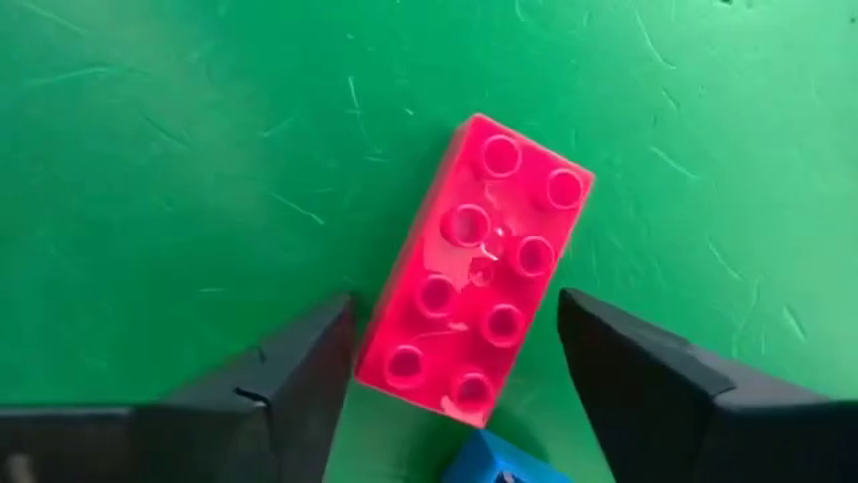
how far from the red eight-stud brick near (477,269) are the gripper tips right now
Use cm.
approximately 2.4 centimeters
